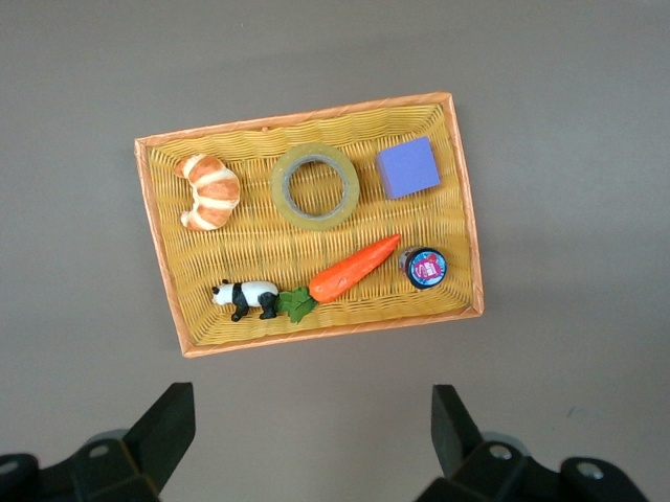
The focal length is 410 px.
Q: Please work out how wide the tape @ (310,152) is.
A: 11.0 cm
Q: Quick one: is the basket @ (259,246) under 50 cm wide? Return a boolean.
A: True
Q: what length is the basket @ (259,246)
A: 39.8 cm
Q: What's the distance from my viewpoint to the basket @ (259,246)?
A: 57.1 cm
